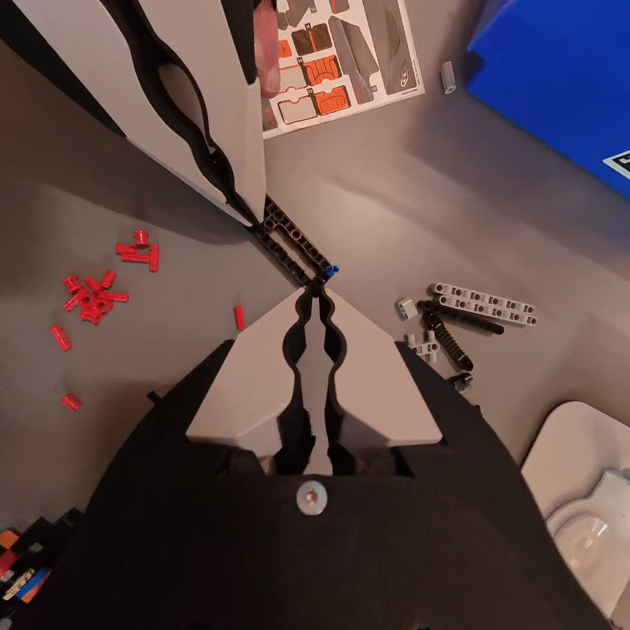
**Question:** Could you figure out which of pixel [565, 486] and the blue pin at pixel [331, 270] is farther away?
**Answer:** pixel [565, 486]

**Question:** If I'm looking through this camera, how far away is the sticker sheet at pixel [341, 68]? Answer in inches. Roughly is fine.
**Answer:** 7 in

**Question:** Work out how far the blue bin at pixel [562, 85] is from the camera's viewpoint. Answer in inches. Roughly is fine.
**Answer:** 6 in

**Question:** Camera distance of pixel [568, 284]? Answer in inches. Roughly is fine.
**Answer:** 9 in

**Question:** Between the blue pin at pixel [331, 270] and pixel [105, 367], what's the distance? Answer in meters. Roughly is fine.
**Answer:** 0.15 m

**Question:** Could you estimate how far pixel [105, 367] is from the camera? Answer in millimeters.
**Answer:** 166 mm

